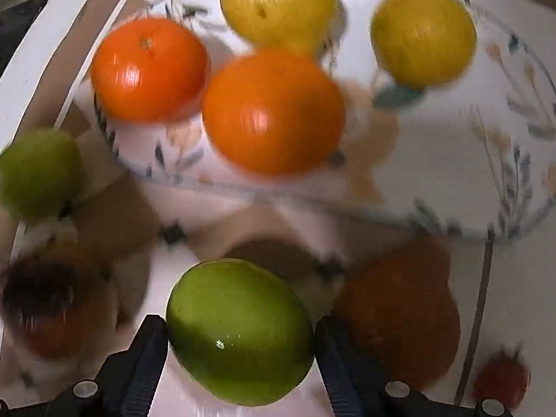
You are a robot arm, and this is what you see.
Would turning the camera left swing it away from or toward the floral oval plate at x=470, y=155?
(A) toward (B) away from
B
Poking the floral oval plate at x=470, y=155 so it moves toward the image's vertical centre line: right or left side?
(A) right (B) left
A
